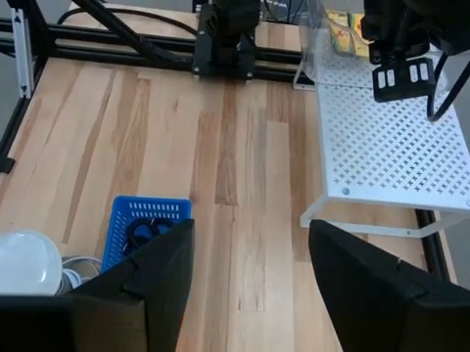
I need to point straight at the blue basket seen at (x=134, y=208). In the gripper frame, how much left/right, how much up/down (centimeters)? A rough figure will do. left 15 cm and down 16 cm
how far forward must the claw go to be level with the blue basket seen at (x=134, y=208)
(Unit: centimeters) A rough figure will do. about 35 cm
